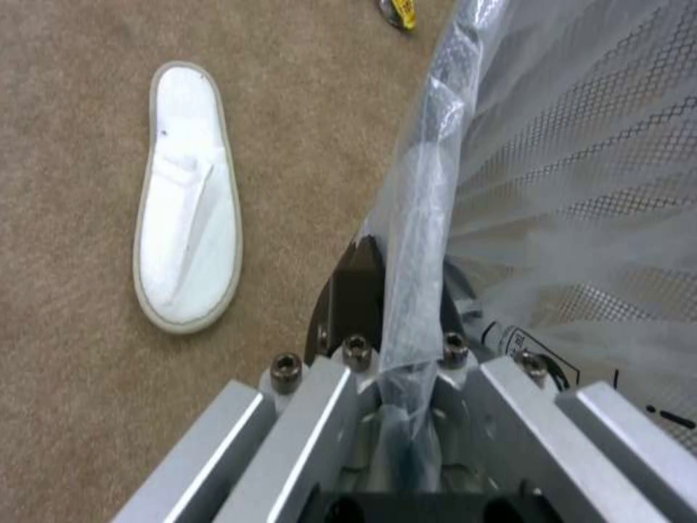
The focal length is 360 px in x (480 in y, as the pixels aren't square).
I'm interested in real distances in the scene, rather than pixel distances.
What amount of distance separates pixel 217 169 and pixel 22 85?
0.753ft

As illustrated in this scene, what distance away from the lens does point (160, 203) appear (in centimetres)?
38.4

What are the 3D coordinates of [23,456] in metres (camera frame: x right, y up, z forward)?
(-0.282, -0.125, 0.302)

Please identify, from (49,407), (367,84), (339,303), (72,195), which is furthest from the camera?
(367,84)

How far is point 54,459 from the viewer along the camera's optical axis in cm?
30.8

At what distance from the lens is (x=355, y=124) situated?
512mm

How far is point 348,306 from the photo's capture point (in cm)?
11.8

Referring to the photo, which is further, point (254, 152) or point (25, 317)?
point (254, 152)

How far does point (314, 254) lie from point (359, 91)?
220 millimetres

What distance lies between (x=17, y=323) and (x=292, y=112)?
0.35 metres

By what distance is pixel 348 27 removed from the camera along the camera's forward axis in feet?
1.87

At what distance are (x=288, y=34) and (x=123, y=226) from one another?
1.035ft

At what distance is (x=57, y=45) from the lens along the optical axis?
0.42 metres

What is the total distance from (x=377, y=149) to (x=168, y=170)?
0.901ft

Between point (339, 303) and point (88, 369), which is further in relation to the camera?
point (88, 369)

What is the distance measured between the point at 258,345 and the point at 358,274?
283 mm

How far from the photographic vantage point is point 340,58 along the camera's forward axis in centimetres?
54.5

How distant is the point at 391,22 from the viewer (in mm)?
598

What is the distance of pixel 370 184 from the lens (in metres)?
0.49

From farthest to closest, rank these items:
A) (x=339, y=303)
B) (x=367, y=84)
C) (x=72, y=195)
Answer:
(x=367, y=84) > (x=72, y=195) > (x=339, y=303)

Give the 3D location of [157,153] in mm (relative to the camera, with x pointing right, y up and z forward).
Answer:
(-219, 96, 403)

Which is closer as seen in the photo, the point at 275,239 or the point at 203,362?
the point at 203,362

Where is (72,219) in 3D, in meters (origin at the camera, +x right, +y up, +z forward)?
(-0.293, 0.037, 0.371)
